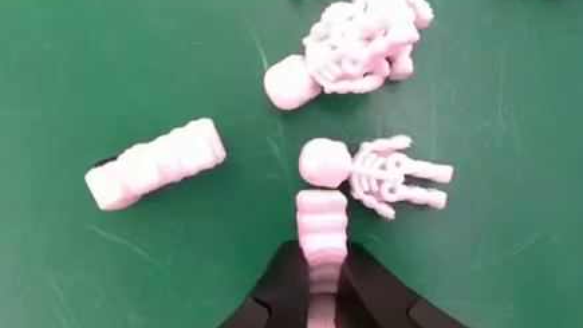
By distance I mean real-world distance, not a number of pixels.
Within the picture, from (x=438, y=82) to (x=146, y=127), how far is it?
7.3 centimetres

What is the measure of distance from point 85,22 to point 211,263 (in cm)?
7.0

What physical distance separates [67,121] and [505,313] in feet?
0.400

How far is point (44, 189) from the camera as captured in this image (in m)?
0.113

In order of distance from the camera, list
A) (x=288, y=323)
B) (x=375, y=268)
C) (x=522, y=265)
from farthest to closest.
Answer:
1. (x=522, y=265)
2. (x=375, y=268)
3. (x=288, y=323)

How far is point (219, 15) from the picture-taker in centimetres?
10.9

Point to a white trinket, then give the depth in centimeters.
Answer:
(320, 233), 10.0 centimeters

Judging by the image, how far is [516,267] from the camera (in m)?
0.108

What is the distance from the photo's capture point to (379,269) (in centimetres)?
8.6

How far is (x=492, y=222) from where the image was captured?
108mm

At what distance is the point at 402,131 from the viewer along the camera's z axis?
0.108m

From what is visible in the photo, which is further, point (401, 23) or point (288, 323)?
point (401, 23)

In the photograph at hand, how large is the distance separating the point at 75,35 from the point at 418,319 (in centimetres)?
10.4

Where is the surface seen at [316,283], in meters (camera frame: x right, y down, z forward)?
(0.006, 0.027, 0.099)

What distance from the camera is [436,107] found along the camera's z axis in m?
0.107

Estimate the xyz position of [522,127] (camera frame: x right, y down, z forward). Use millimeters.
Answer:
(56, -9, 107)

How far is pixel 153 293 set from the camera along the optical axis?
11.2 centimetres
